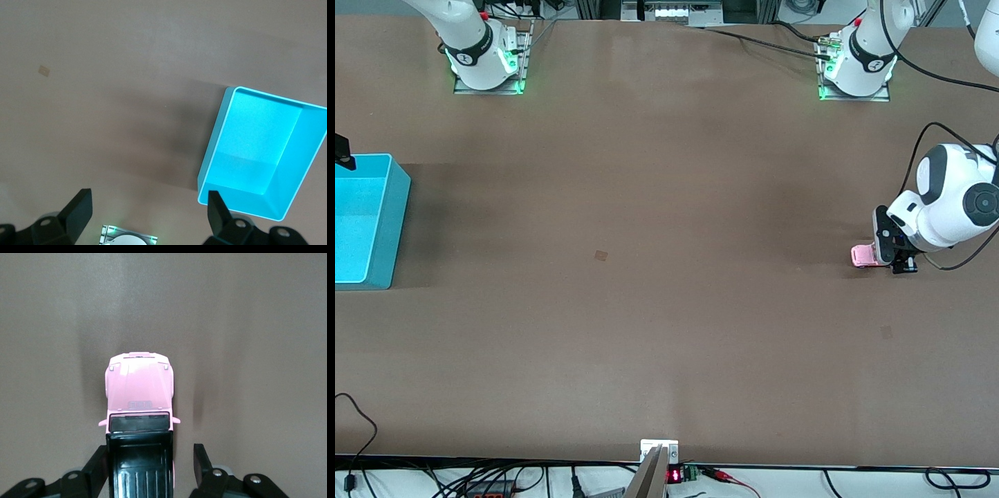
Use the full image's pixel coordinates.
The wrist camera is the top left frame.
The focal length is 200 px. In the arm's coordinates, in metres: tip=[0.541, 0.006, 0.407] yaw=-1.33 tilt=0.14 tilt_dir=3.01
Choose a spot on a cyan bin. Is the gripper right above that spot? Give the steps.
Cyan bin: pixel (214, 148)
Where the gripper would land: (166, 108)
Error right in the picture ~ 0.116 m
Error up in the picture ~ -0.077 m
Picture right, in the arm's axes = (cos(yaw), sin(yaw)) = (cos(-1.33), sin(-1.33)) = (0.238, -0.971)
Picture up, in the arm's axes = (-sin(yaw), cos(yaw)) = (0.971, 0.238)
Move = error right * picture right + error up * picture up = 0.116 * (0.238, -0.971) + (-0.077) * (0.971, 0.238) = (-0.047, -0.131) m
New position = tip + move = (0.541, 0.006) + (-0.047, -0.131) = (0.494, -0.125) m
Distance to move = sqrt((-0.047)**2 + (-0.131)**2) = 0.139 m
Lined up (within 0.02 m)? 0.139 >= 0.02, so no
